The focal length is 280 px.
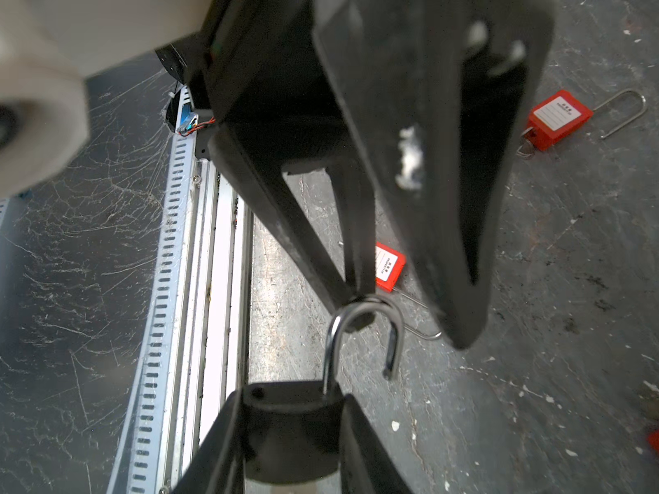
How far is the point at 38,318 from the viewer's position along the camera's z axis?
0.35 meters

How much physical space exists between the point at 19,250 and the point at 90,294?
0.603 ft

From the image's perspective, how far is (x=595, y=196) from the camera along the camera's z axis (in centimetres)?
30.9

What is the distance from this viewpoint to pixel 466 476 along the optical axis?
257 mm

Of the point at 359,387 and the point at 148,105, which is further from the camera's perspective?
the point at 148,105

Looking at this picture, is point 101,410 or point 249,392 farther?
point 101,410

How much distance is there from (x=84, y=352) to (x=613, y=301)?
57.9 centimetres

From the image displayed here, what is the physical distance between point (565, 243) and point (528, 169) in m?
0.08

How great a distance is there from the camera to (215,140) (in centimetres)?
9.2

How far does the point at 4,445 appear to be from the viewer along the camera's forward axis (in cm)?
30.5

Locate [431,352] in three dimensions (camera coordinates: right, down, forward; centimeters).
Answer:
(9.6, 9.6, 28.6)

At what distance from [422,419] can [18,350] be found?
1.750 ft

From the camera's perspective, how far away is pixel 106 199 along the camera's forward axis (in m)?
0.39

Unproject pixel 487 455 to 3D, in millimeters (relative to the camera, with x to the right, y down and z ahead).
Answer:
(132, 168, 260)

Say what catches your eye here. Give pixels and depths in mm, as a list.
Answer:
- black padlock (290, 427): 83 mm

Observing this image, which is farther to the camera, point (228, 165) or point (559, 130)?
point (559, 130)

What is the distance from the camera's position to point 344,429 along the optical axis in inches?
3.07

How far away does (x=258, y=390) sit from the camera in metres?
0.09
